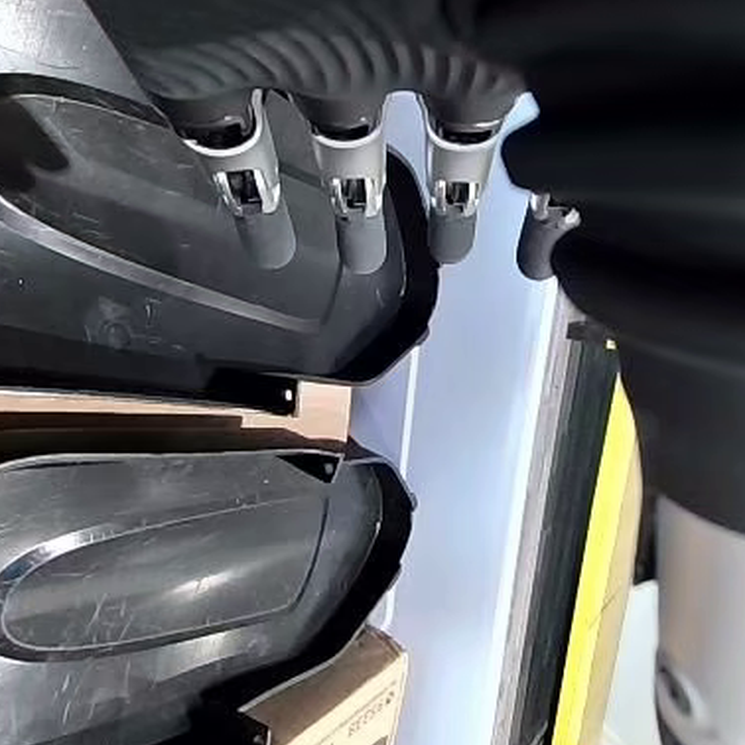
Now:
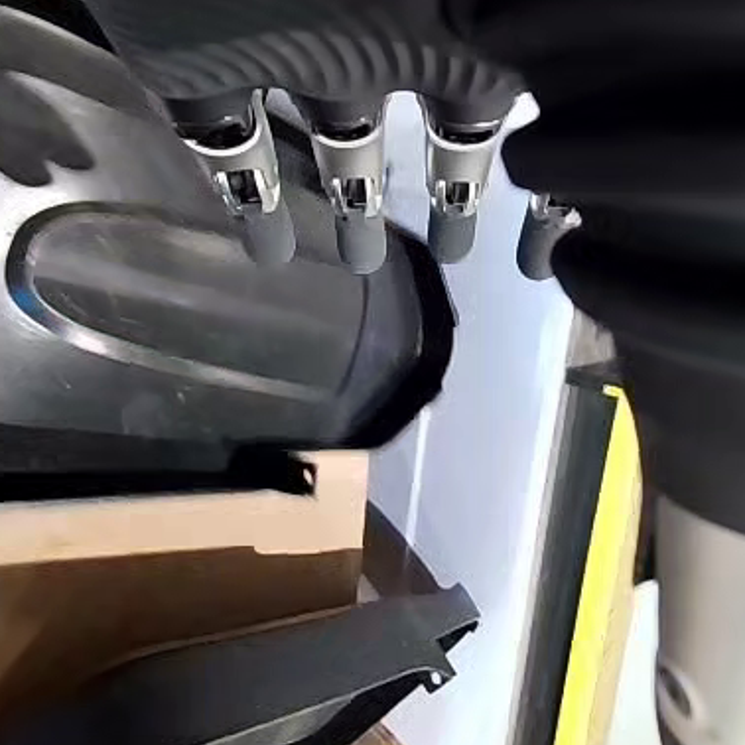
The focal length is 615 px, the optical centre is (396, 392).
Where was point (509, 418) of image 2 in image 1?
[502, 351]
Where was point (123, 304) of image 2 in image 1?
[78, 199]
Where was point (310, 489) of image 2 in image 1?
[290, 408]
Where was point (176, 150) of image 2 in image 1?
hidden
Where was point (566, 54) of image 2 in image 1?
on the gripper
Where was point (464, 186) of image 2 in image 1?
on the gripper
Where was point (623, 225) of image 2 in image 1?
on the gripper
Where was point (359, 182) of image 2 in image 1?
on the gripper
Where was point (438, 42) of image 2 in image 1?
on the gripper
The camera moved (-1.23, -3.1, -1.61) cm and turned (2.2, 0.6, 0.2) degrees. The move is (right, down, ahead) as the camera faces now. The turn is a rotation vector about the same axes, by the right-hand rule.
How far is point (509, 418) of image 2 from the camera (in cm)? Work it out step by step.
In image 1: (502, 351)
Lens distortion: small
With the camera's turn undone = (502, 351) rotated by (-2.2, -0.6, -0.2) degrees = (495, 374)
Parallax in y = 374 − 418 = -44 px
Pixels from centre = 374 − 392 = -18 px
Depth = (focal length × move down − pixels from centre × move ahead) / parallax = (615 × (-3.1) − (-18) × (-1.61)) / (-44) = (-1906.5 − 28.98) / (-44) = -1935.48 / (-44) = 44.0 cm
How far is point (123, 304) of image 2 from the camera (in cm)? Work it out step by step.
In image 1: (78, 199)
Lens distortion: small
With the camera's turn undone = (78, 199) rotated by (-2.2, -0.6, -0.2) degrees = (73, 225)
Parallax in y = 225 − 304 = -79 px
Pixels from centre = 225 − 392 = -167 px
Depth = (focal length × move down − pixels from centre × move ahead) / parallax = (615 × (-3.1) − (-167) × (-1.61)) / (-79) = (-1906.5 − 268.87) / (-79) = -2175.37 / (-79) = 27.5 cm
